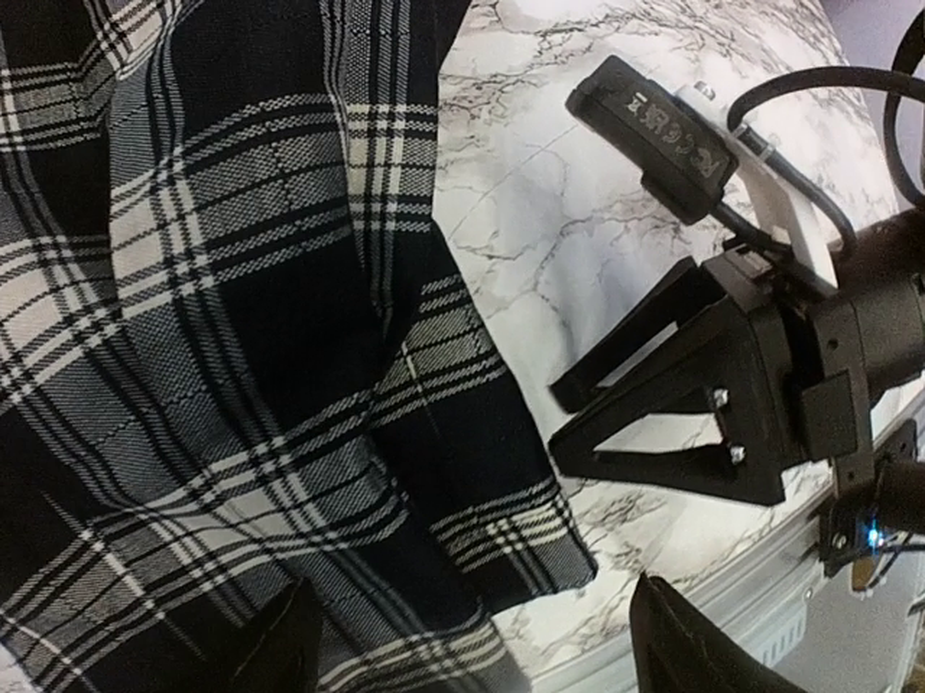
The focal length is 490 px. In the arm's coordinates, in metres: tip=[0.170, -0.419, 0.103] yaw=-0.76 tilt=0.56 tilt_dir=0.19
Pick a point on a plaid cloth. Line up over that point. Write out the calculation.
Plaid cloth: pixel (257, 390)
Going straight down, the gripper lands at: (424, 542)
Error right in the image ≈ -0.043 m
Error up in the image ≈ 0.046 m
Image right, in the arm's axes = (cos(yaw), sin(yaw)) = (cos(-0.76), sin(-0.76)) = (0.725, -0.689)
Image up, in the arm's axes = (-sin(yaw), cos(yaw)) = (0.689, 0.725)
Move = error right * image right + error up * image up = -0.043 * (0.725, -0.689) + 0.046 * (0.689, 0.725) = (0.001, 0.063) m
New position = tip + move = (0.170, -0.419) + (0.001, 0.063) = (0.171, -0.356) m
Distance to move = sqrt(0.001^2 + 0.063^2) = 0.063 m
Lined up before the move (within 0.02 m)? 0.063 >= 0.02, so no
